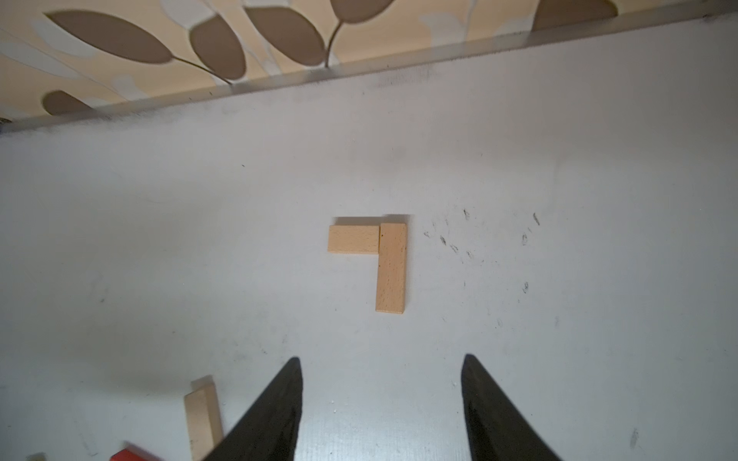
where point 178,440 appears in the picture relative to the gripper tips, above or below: below
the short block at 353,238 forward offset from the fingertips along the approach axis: 7.5in
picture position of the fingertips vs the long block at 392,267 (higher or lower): lower
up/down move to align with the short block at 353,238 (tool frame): 2.1in down
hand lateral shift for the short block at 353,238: 0.9in to the left
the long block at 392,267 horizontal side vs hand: right
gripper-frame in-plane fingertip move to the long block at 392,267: 0.7in to the right, 2.8in down
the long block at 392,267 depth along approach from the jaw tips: 6.5in
